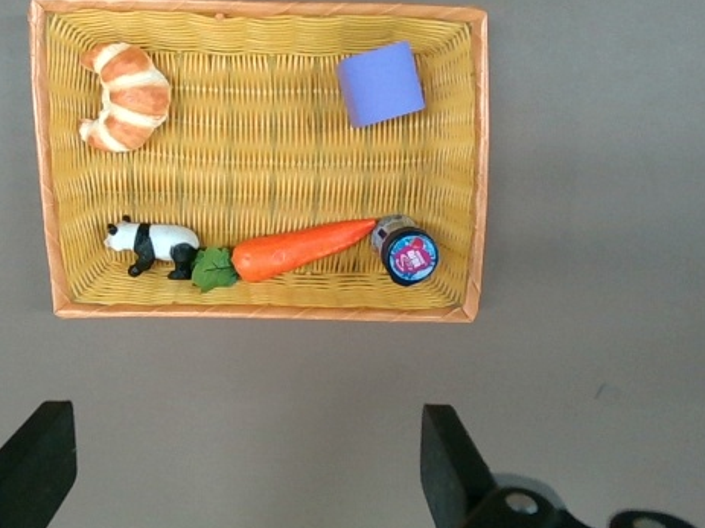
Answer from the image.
To pick up the orange-yellow woven tray, how wide is it across?
A. 9.4 cm B. 27.8 cm C. 13.5 cm D. 19.4 cm
B.
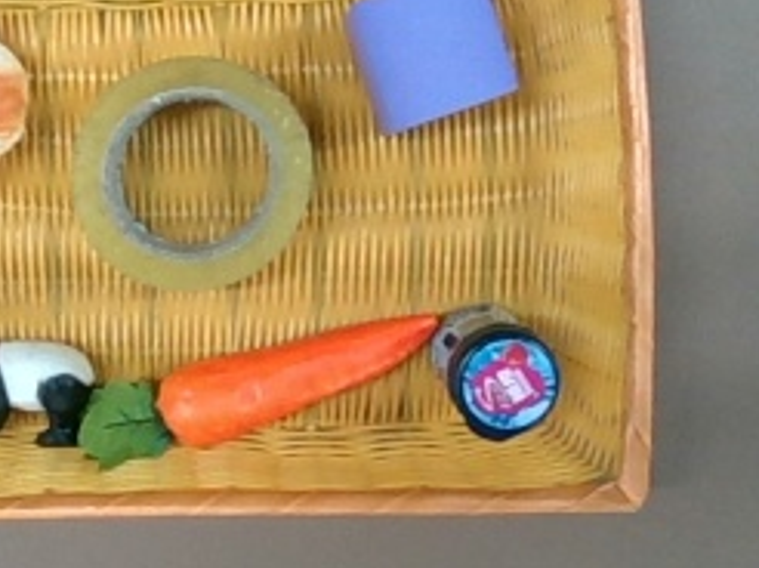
To pick up the tape, how wide is it across?
A. 18.5 cm B. 6.7 cm C. 11.1 cm D. 30.7 cm
C.
